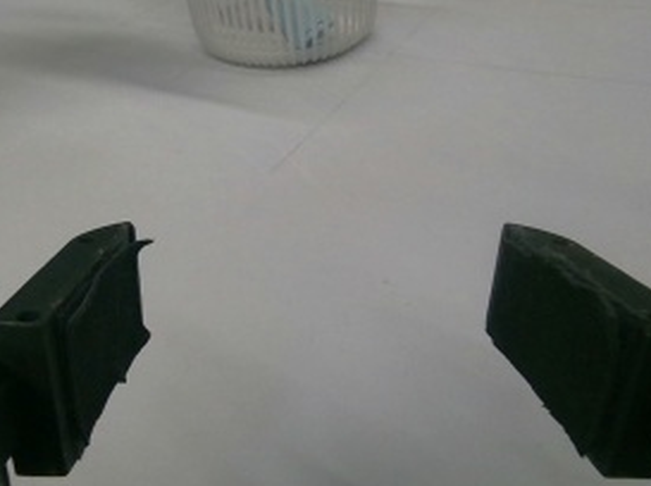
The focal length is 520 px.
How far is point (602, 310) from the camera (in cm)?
7.4
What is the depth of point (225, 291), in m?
0.192
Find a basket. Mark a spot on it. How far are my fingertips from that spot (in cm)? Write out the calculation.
Where the fingertips would meet: pixel (313, 282), depth ≈ 11.2 cm
Basket: pixel (280, 13), depth ≈ 29.7 cm
Ahead = object depth - fingertip depth = 29.7 - 11.2 = 18.5 cm
Right of the fingertips ≈ -0.4 cm
Down from the fingertips ≈ -14.2 cm
Distance = sqrt(ahead^2 + right^2 + down^2) = sqrt(18.5^2 + (-0.4)^2 + (-14.2)^2) = 23.3 cm
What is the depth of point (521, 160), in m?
0.222
